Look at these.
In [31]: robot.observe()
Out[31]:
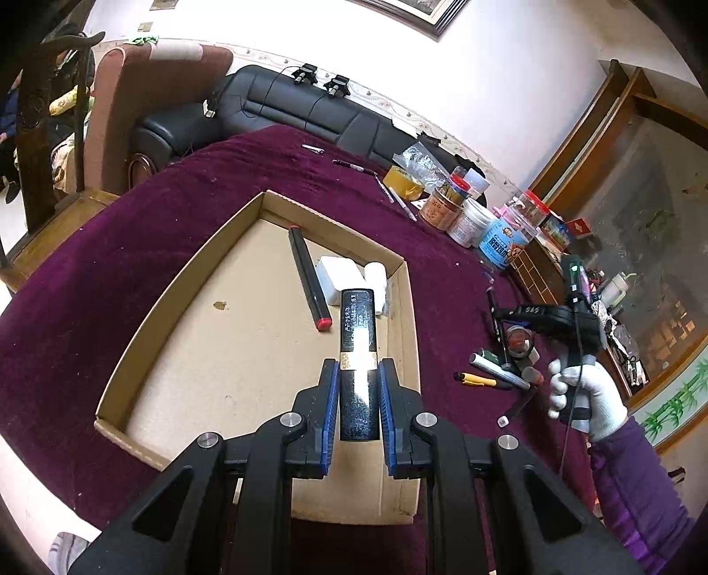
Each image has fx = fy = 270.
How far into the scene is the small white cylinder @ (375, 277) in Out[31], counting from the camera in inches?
12.3

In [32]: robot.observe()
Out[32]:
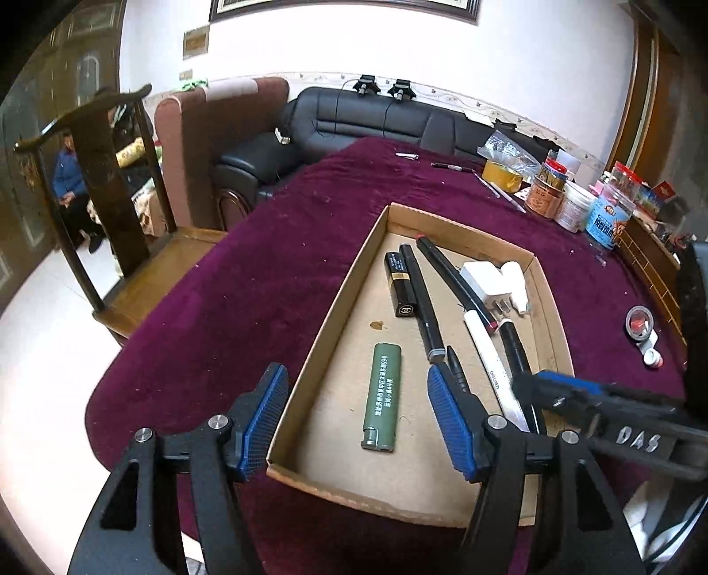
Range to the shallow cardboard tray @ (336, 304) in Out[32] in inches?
7.6

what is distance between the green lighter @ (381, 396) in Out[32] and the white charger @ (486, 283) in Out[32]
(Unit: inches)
6.3

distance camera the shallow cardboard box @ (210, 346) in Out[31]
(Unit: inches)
7.3

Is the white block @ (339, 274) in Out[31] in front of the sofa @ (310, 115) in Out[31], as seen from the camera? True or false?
true

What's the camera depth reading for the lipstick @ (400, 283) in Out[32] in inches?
9.6

